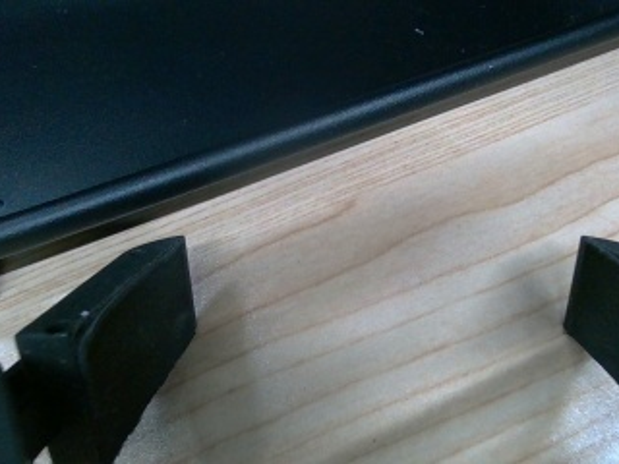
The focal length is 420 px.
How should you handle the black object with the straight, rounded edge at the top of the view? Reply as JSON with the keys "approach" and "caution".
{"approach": "Move in slowly towards its rounded edge with the jaws open, and get a clearer view of the whole object before gripping it.", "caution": "Only part of it is in view, so its shape and weight are uncertain; avoid scraping its surface or the wood below."}
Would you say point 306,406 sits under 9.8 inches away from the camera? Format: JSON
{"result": true}
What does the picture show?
Your two black gripper fingers are over a pale wooden surface with visible grain, with a dark, smooth object with a rounded edge running across the top of the view.
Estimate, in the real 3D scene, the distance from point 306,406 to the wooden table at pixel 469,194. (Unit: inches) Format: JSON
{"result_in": 4.3}
